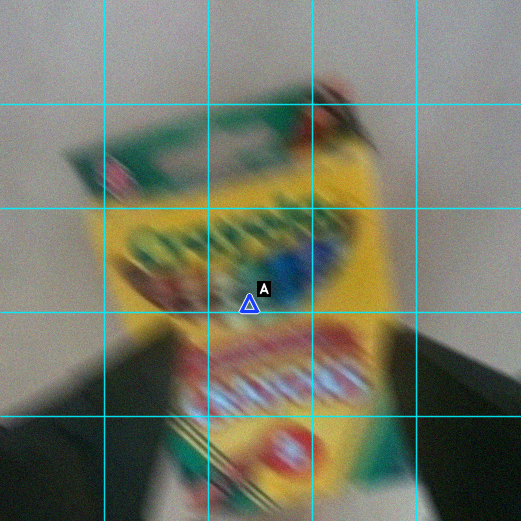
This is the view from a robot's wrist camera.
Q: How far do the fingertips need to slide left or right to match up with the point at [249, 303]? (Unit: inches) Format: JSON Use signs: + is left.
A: {"left_in": 0.3}
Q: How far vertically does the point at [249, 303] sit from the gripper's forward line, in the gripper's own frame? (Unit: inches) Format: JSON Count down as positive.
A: {"down_in": -0.4}
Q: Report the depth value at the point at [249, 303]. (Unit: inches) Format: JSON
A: {"answer_in": 4.3}
